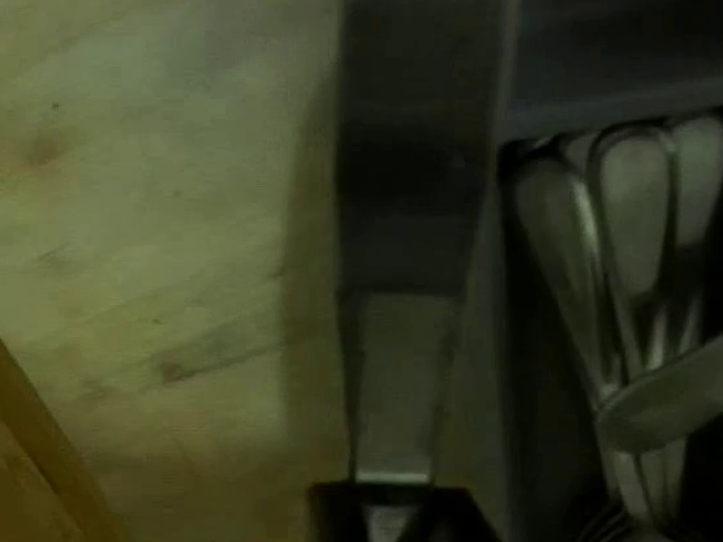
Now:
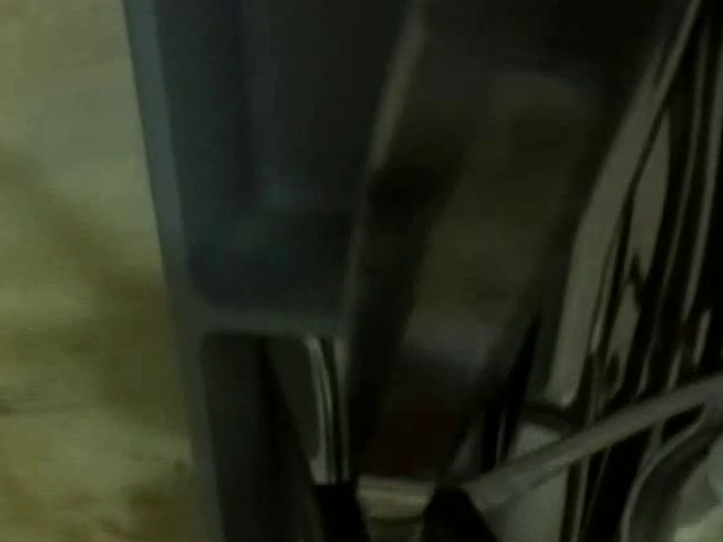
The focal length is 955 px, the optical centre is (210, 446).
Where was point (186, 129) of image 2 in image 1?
out of view
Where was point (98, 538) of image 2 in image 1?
[294, 515]
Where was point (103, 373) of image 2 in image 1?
[300, 301]
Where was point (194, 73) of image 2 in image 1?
out of view
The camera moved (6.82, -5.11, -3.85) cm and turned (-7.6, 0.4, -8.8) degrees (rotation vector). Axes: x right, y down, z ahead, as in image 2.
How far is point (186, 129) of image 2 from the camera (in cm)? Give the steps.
In image 1: out of view, so can't triangulate
Depth ≈ 20.7 cm
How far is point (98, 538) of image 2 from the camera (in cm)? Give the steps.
In image 1: (294, 515)
Lens distortion: small
Corrected for the turn = (294, 515) rotated by (7.6, -0.4, 8.8) degrees = (285, 400)
Parallax in x = 285 - 98 = 187 px
Pixels from centre = 285 - 210 = 75 px
Depth = (focal length × move right - pixels from centre × move ahead) / parallax = (955 × 6.82 - 75 × (-3.85)) / 187 = (6513.1 - (-288.75)) / 187 = 6801.85 / 187 = 36.4 cm
